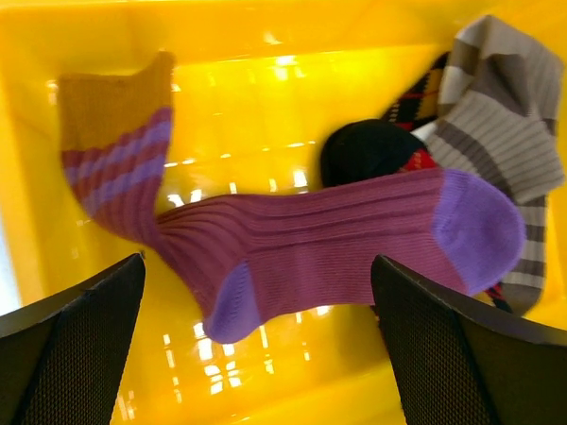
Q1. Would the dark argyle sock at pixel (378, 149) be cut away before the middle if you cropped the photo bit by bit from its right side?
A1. Yes.

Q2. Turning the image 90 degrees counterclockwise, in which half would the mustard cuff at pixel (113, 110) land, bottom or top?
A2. Bottom.

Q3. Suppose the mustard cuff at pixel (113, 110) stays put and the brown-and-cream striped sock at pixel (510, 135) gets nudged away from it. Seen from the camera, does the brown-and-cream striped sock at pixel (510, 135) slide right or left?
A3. Right.

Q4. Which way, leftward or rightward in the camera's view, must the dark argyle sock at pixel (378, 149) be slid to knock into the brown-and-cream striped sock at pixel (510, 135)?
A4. Rightward.

